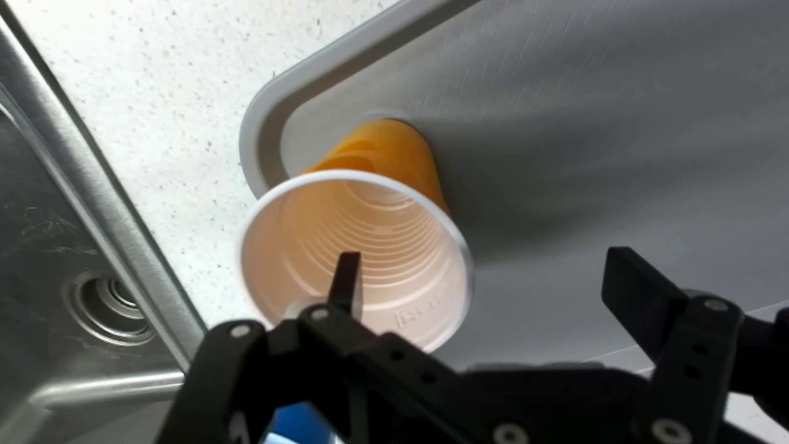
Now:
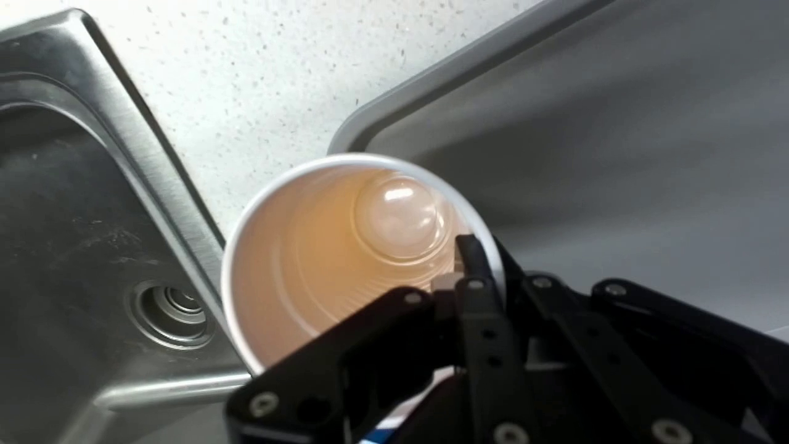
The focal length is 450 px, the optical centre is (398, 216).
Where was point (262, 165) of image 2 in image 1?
[179, 141]
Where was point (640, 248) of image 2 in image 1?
[570, 235]
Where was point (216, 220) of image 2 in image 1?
[134, 200]
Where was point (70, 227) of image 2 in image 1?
[2, 213]
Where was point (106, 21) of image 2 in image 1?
out of view
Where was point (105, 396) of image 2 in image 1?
[42, 393]
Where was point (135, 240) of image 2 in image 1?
[72, 229]
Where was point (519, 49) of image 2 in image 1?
[436, 21]
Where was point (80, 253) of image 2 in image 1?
[14, 242]
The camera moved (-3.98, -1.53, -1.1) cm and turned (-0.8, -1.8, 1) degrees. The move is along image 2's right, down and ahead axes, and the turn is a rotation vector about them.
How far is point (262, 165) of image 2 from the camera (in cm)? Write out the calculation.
In image 1: (179, 141)
Lens distortion: small
Corrected for the turn = (179, 141) rotated by (0.8, 1.8, -1) degrees = (194, 139)
Disparity in x = 194 - 262 = -68 px
Pixels from centre = 194 - 398 = -204 px
Depth = (focal length × move right - pixels from centre × move ahead) / disparity = (450 × (-3.98) - (-204) × (-1.1)) / (-68) = (-1791 - 224.4) / (-68) = -2015.4 / (-68) = 29.6 cm
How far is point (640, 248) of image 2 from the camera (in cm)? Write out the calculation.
In image 1: (570, 235)
Lens distortion: small
Corrected for the turn = (570, 235) rotated by (0.8, 1.8, -1) degrees = (587, 226)
Disparity in x = 587 - 640 = -53 px
Pixels from centre = 587 - 398 = 189 px
Depth = (focal length × move right - pixels from centre × move ahead) / disparity = (450 × (-3.98) - 189 × (-1.1)) / (-53) = (-1791 - (-207.9)) / (-53) = -1583.1 / (-53) = 29.9 cm
